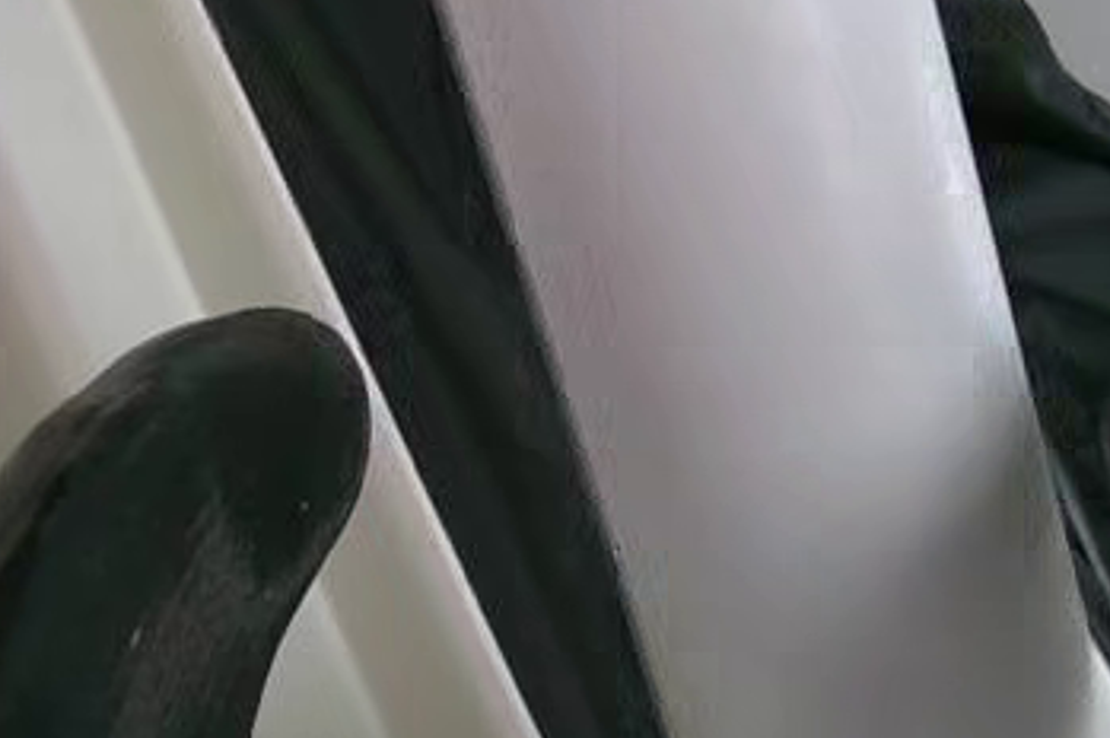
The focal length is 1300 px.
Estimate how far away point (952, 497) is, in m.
0.086
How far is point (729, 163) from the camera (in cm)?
8.3
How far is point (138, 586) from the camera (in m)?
0.065
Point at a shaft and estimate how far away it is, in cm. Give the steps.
Location: (714, 332)
Endpoints: (554, 355), (982, 222)
Size in pixels = √((982 − 554)² + (355 − 222)²) = 448 px
Actual size ≈ 3.1 cm
Depth = focal length × actual size ÷ size in pixels = 1300 × 3.1 ÷ 448 = 9.0 cm
